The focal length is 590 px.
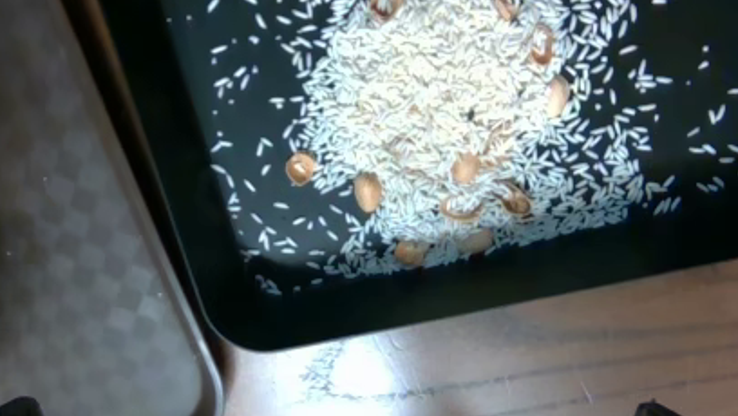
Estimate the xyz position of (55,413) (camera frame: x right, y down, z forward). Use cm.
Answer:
(-17.0, 11.1, 30.1)

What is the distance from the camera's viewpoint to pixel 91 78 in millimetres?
251

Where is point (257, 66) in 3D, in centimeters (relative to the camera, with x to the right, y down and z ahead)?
(-4.8, -6.1, 25.3)

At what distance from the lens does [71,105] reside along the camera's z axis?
0.848 feet

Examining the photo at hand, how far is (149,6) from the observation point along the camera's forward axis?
9.62 inches

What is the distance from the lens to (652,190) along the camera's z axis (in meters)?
0.265

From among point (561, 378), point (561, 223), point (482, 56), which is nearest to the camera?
point (482, 56)

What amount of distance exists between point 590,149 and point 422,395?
14.3cm

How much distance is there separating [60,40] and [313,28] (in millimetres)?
111

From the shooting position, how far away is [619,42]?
24.8cm

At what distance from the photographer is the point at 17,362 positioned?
293 millimetres

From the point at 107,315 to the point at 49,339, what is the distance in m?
0.036

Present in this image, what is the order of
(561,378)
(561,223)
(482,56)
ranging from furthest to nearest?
(561,378)
(561,223)
(482,56)

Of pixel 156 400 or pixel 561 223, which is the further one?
pixel 156 400

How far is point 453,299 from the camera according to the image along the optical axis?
0.258 m

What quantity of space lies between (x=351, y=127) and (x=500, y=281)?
0.308 ft

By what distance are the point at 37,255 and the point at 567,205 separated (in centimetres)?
25.2

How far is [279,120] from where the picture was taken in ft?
0.847

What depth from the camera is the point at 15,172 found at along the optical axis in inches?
10.51

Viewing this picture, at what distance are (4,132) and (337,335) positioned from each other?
0.180 metres

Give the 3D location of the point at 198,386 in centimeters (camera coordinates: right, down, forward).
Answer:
(-8.9, 9.3, 29.5)

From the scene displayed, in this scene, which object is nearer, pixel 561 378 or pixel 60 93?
pixel 60 93
